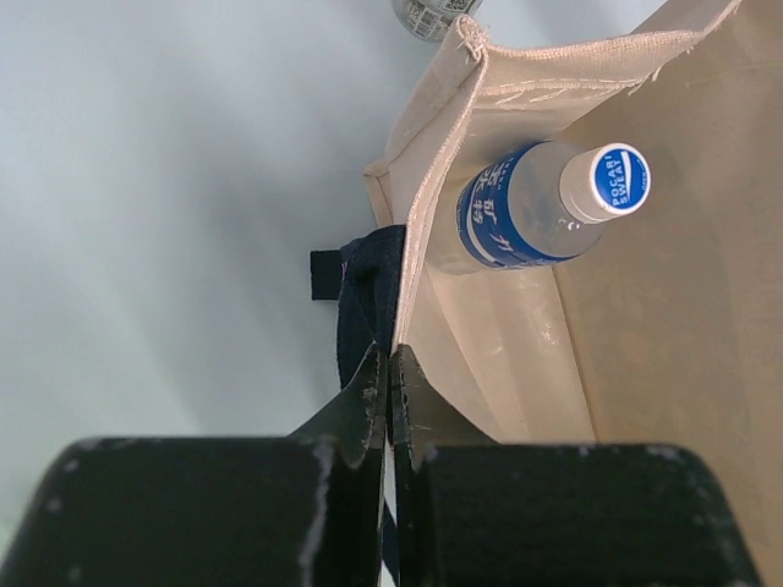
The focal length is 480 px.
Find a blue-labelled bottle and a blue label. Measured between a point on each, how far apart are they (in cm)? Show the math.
Blue-labelled bottle: at (540, 207), depth ~ 22.6 cm
Blue label: at (620, 171), depth ~ 20.2 cm
Offset across the image ~ 2.9 cm
Depth offset = 22.6 - 20.2 = 2.4 cm
Straight-line distance = sqrt(offset across the image**2 + depth offset**2) = sqrt(2.9**2 + 2.4**2) = 3.8 cm
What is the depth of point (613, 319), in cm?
34.5
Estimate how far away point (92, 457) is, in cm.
3.4
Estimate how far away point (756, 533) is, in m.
0.269
